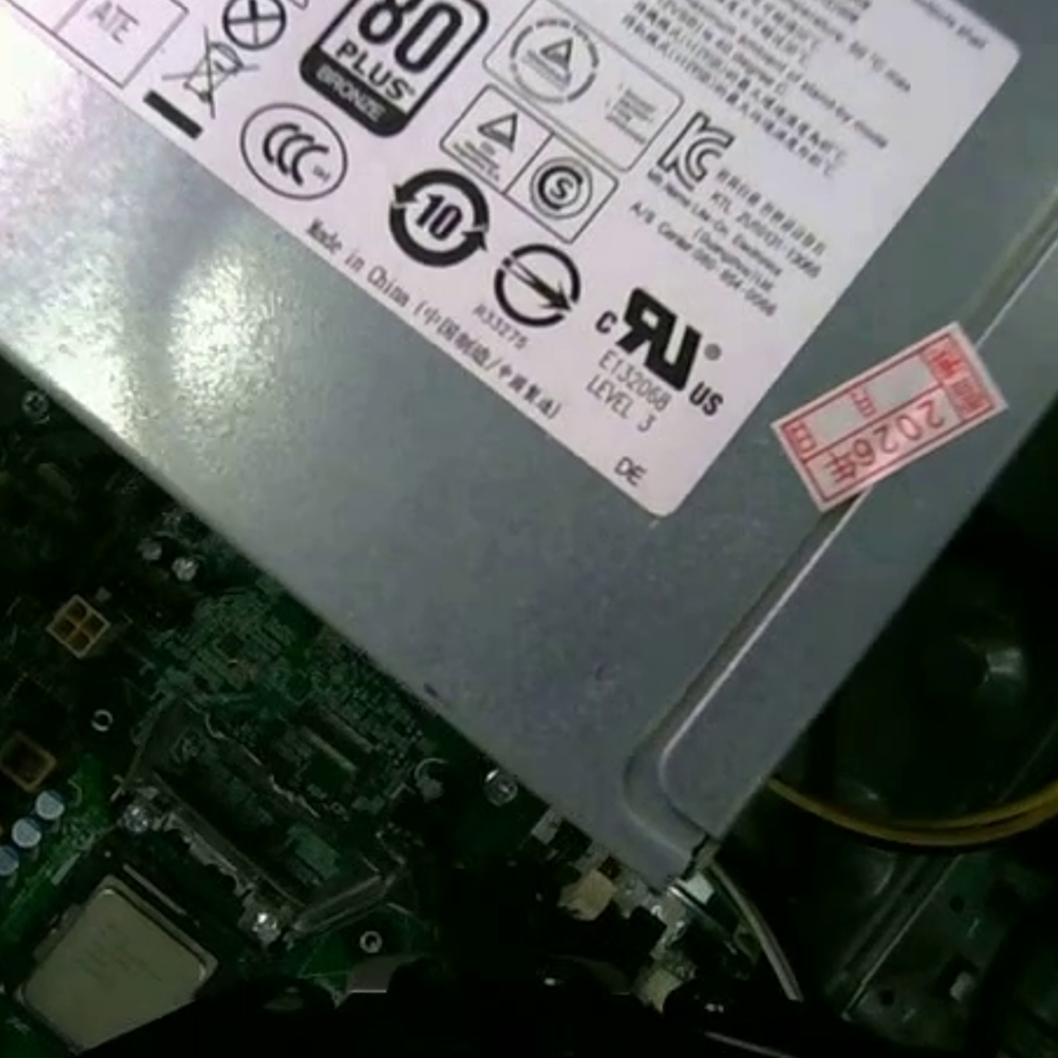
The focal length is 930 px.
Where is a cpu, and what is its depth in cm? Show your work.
Position in the image: (118, 965)
Edge pixels: (58, 1038), (165, 916)
Size in the image = √((165 - 58)² + (1038 - 916)²) = 162 px
Real size ≈ 3.4 cm
Depth = focal length × real size / size in the image = 930 × 3.4 / 162 = 19.5 cm
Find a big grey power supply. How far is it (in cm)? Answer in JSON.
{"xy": [448, 392], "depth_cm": 6.3}
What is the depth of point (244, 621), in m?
0.204
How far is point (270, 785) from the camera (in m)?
0.200
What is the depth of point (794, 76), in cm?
6.5
